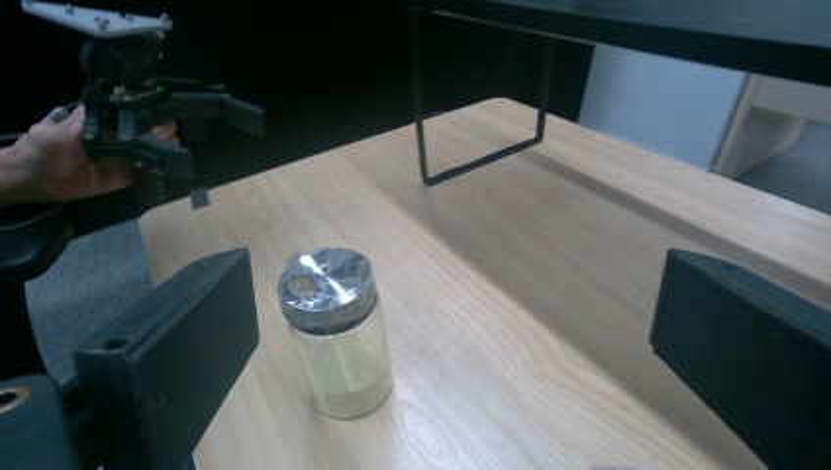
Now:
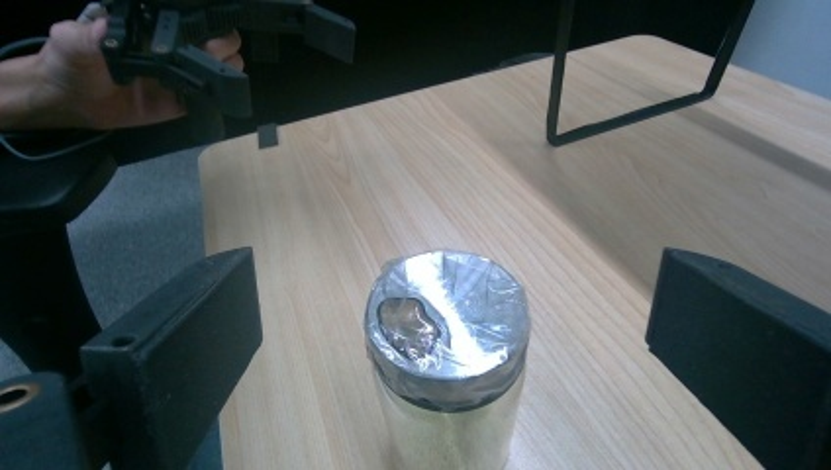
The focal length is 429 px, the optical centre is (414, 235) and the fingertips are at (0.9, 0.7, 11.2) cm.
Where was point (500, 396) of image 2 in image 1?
[362, 321]
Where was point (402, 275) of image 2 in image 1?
[299, 263]
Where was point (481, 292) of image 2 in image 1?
[345, 265]
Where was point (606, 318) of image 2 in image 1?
[460, 297]
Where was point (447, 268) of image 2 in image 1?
[324, 255]
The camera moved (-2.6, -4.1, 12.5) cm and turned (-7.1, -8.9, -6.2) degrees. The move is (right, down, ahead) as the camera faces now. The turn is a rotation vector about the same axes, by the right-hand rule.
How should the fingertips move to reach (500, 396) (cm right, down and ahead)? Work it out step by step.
In image 1: (362, 321)
Lens distortion: small
Without the rotation = (362, 321) rotated by (7.1, 8.9, 6.2) degrees = (423, 264)
Shift in y = 264 - 396 = -132 px
Pixels from centre = 264 - 235 = 29 px
Depth = (focal length * move down - pixels from centre * move ahead) / shift = (429 * (-4.1) - 29 * 12.5) / (-132) = (-1758.9 - 362.5) / (-132) = -2121.4 / (-132) = 16.1 cm
Right of the camera = (x - centre x) * depth / focal length = (500 - 414) * 16.1 / 429 = 3.2 cm
Down from the camera = (y - centre y) * depth / focal length = (396 - 235) * 16.1 / 429 = 6.0 cm
Offset = (right, down, depth) - fingertips = (3.2, 6.0, 16.1) - (0.9, 0.7, 11.2) = (2.3, 5.3, 4.9) cm
Between the fingers? no
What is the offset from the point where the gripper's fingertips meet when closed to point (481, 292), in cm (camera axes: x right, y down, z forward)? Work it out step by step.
In image 1: (345, 265)
Lens distortion: small
Without the rotation = (345, 265) rotated by (7.1, 8.9, 6.2) degrees = (412, 208)
Shift in y = 208 - 292 = -84 px
Pixels from centre = 208 - 235 = -27 px
Depth = (focal length * move down - pixels from centre * move ahead) / shift = (429 * (-4.1) - (-27) * 12.5) / (-84) = (-1758.9 - (-337.5)) / (-84) = -1421.4 / (-84) = 16.9 cm
Right of the camera = (x - centre x) * depth / focal length = (481 - 414) * 16.9 / 429 = 2.6 cm
Down from the camera = (y - centre y) * depth / focal length = (292 - 235) * 16.9 / 429 = 2.2 cm
Offset = (right, down, depth) - fingertips = (2.6, 2.2, 16.9) - (0.9, 0.7, 11.2) = (1.7, 1.5, 5.7) cm
Between the fingers? no
